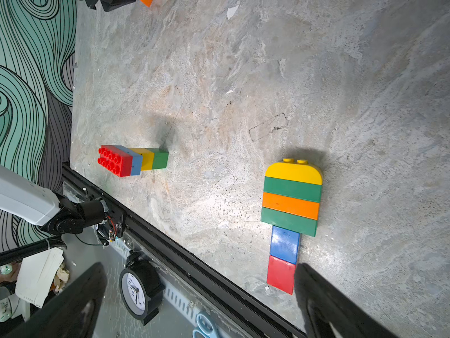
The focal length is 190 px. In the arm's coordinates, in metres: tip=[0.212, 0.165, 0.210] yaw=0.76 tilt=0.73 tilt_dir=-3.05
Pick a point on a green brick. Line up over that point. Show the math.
Green brick: pixel (300, 224)
Going straight down, the gripper lands at: (279, 206)
Error right in the image ≈ 0.023 m
Error up in the image ≈ -0.018 m
Image right, in the arm's axes = (cos(yaw), sin(yaw)) = (cos(0.76), sin(0.76)) = (0.725, 0.689)
Image up, in the arm's axes = (-sin(yaw), cos(yaw)) = (-0.689, 0.725)
Move = error right × image right + error up × image up = 0.023 × (0.725, 0.689) + (-0.018) × (-0.689, 0.725) = (0.029, 0.003) m
New position = tip + move = (0.212, 0.165) + (0.029, 0.003) = (0.241, 0.168) m
Length of the move = √(0.029² + 0.003²) = 0.029 m
Lined up already (within 0.02 m)? 0.029 ≥ 0.02, so no
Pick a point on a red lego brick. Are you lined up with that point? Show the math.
Red lego brick: pixel (281, 270)
Going straight down, the gripper lands at: (279, 206)
Error right in the image ≈ 0.003 m
Error up in the image ≈ -0.078 m
Image right, in the arm's axes = (cos(yaw), sin(yaw)) = (cos(0.76), sin(0.76)) = (0.725, 0.689)
Image up, in the arm's axes = (-sin(yaw), cos(yaw)) = (-0.689, 0.725)
Move = error right × image right + error up × image up = 0.003 × (0.725, 0.689) + (-0.078) × (-0.689, 0.725) = (0.056, -0.054) m
New position = tip + move = (0.212, 0.165) + (0.056, -0.054) = (0.268, 0.111) m
Length of the move = √(0.056² + (-0.054)²) = 0.078 m
Lined up (within 0.02 m)? 0.078 ≥ 0.02, so no
